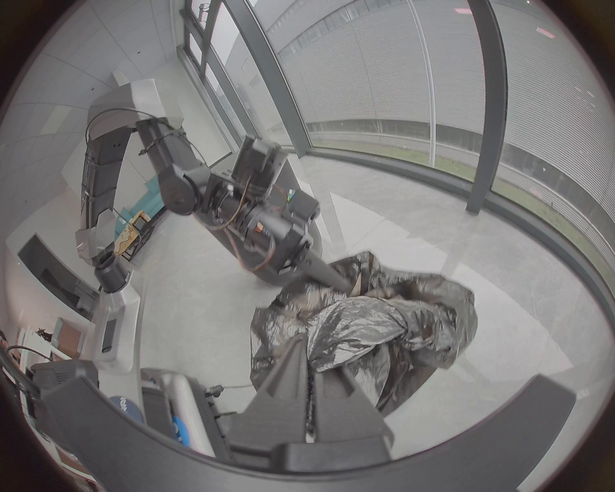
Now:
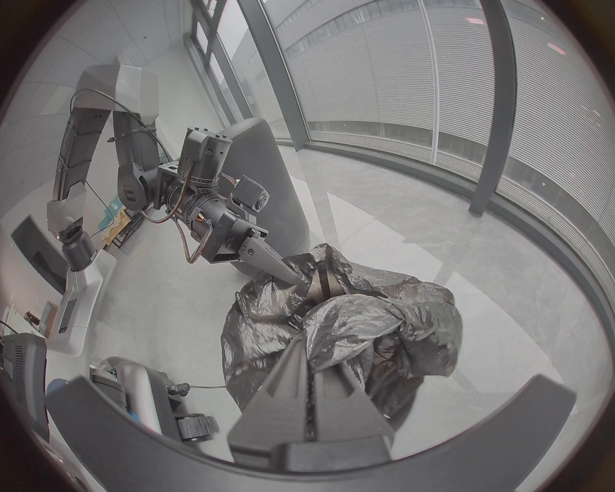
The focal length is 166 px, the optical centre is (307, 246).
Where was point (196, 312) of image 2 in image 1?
[220, 319]
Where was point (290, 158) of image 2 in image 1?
[295, 165]
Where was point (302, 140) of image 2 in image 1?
[304, 146]
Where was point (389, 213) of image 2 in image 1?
[393, 217]
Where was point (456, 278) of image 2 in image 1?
[458, 274]
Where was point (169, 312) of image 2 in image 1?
[192, 321]
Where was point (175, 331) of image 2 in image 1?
[200, 338]
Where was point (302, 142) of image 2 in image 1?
[304, 149]
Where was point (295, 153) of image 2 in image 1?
[298, 160]
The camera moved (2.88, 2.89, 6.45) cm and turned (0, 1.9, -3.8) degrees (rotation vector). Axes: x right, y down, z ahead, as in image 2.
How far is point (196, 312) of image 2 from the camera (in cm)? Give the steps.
In image 1: (220, 319)
Lens distortion: too large to triangulate
Depth ≈ 61.9 cm
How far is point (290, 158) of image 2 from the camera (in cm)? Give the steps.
In image 1: (295, 165)
Lens distortion: too large to triangulate
Depth ≈ 137.3 cm
